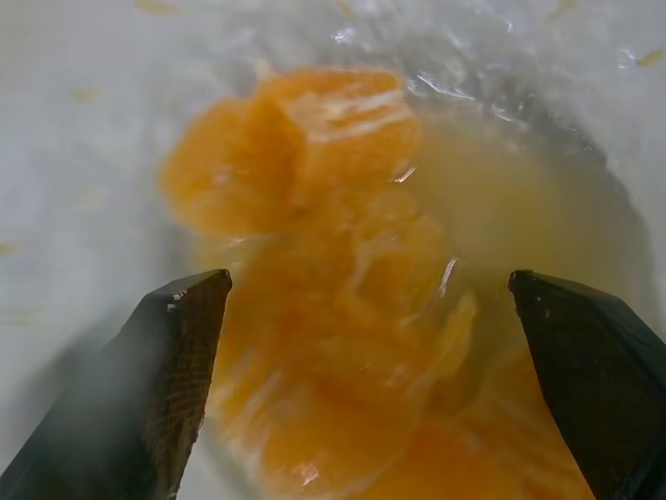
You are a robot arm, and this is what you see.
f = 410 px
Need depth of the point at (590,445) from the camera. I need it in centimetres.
7.2 cm
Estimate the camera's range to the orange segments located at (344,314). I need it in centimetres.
9.2 cm
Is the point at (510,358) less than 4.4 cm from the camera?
no
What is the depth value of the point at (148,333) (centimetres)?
6.3 cm
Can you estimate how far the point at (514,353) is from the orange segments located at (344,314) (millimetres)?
40 mm
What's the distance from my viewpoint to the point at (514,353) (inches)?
3.7 in
